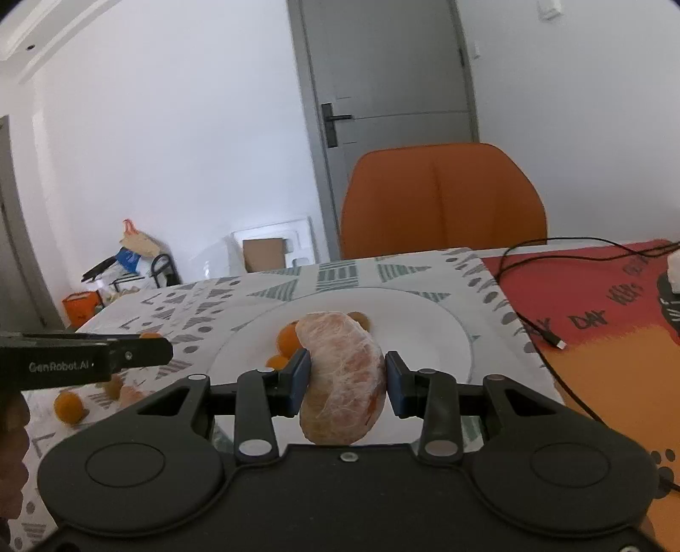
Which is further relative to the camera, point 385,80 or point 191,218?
point 191,218

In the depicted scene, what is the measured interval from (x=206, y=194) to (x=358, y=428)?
1.804m

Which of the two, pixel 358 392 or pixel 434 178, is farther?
pixel 434 178

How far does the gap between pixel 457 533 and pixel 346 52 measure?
1729mm

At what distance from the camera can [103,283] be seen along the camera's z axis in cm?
159.4

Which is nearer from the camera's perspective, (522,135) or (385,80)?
(522,135)

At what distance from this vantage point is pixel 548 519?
0.032 metres

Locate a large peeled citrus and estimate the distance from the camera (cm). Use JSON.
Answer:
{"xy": [342, 377], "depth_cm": 12.1}

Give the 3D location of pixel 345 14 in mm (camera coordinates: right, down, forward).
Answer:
(-22, -1366, 1194)

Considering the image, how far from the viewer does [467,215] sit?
2.268 ft

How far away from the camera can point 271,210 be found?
1664 mm

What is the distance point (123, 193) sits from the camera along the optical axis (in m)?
1.608

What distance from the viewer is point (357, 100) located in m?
1.402

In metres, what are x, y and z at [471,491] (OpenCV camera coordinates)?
(0.021, 0.036, 0.043)

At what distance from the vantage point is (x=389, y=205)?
678mm

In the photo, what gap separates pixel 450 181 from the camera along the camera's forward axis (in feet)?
2.272

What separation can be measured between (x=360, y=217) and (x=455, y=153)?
291mm

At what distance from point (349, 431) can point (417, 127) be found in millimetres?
1615
